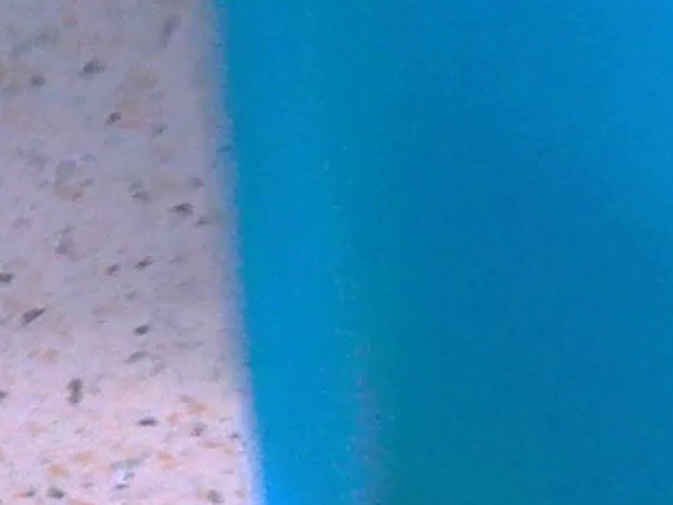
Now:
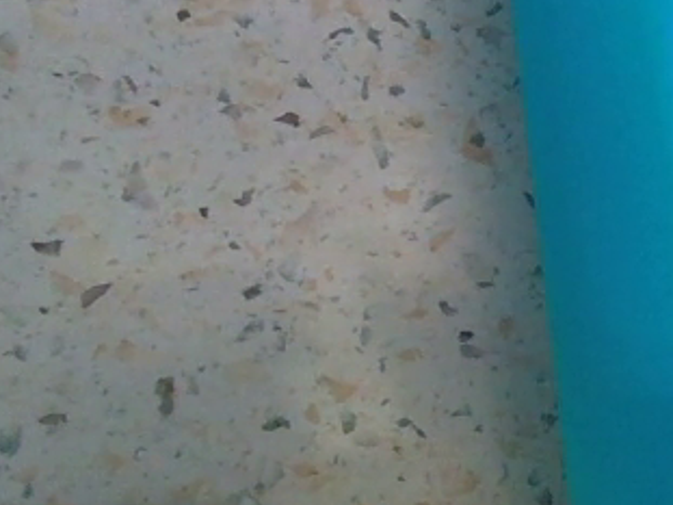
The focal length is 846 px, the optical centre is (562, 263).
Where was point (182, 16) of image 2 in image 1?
[113, 119]
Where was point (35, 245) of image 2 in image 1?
out of view
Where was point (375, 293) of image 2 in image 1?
[228, 344]
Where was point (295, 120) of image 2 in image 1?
[187, 210]
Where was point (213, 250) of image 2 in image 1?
[117, 296]
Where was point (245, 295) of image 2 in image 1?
[136, 332]
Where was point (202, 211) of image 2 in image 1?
[112, 268]
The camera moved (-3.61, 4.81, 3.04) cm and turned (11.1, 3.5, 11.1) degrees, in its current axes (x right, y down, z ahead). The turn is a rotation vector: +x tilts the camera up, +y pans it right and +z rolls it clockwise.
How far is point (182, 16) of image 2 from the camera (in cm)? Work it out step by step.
Same point in image 1: (113, 119)
Lens distortion: small
Without the rotation = (113, 119) rotated by (-11.1, -3.5, -11.1) degrees = (43, 378)
Disparity in y = 378 - 16 = 362 px
Pixels from centre = 378 - 263 = 115 px
Depth = (focal length × move down - pixels from centre × move ahead) / disparity = (846 × 4.81 - 115 × 3.04) / 362 = (4069.26 - 349.6) / 362 = 3719.66 / 362 = 10.3 cm
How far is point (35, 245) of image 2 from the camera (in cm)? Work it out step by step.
Same point in image 1: out of view, so can't triangulate
Estimated depth ≈ 9.6 cm
